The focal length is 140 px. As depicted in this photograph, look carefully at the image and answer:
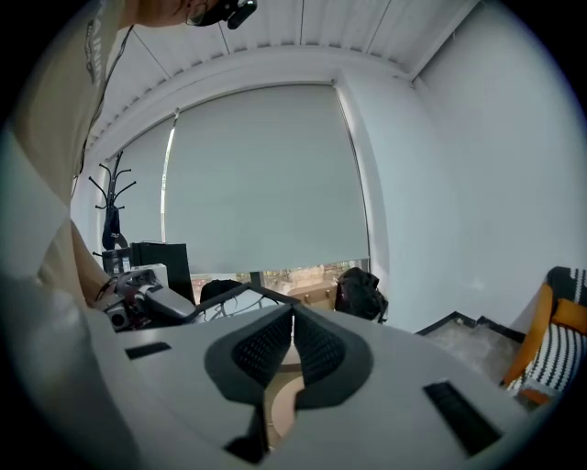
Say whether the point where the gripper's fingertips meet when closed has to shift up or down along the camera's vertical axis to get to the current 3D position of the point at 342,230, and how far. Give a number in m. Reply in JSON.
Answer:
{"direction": "up", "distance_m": 0.075}

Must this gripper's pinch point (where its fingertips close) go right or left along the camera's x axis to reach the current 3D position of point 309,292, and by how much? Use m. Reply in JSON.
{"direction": "right", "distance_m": 0.098}

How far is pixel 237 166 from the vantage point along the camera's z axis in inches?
38.83

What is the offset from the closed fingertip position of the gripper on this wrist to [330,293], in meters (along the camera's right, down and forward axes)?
(0.235, 0.330, 0.733)

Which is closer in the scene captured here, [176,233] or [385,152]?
[385,152]

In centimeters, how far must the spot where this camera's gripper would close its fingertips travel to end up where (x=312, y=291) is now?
80.6

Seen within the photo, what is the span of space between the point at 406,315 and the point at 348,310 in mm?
557

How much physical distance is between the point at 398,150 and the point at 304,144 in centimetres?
73.1

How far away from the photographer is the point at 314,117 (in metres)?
1.006

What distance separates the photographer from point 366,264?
104.6cm

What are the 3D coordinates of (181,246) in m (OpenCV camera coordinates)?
(-0.713, 0.079, 0.722)

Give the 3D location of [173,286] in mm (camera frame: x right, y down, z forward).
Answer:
(-697, 304, 617)

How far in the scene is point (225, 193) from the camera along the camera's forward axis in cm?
98.2

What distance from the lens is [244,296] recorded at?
0.648 ft

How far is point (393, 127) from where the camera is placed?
797mm

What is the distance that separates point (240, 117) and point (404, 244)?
5.505 feet

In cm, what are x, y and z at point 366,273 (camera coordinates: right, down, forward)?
(43.4, 24.0, 77.6)

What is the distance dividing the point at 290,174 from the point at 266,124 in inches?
21.24

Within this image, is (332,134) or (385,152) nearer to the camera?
(385,152)

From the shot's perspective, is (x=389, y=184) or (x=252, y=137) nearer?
(x=389, y=184)

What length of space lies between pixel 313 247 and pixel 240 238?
534 millimetres

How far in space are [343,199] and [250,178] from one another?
2.361ft

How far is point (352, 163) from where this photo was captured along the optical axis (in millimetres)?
1006

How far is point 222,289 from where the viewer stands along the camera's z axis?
74.2 cm

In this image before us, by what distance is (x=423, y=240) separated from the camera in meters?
0.791
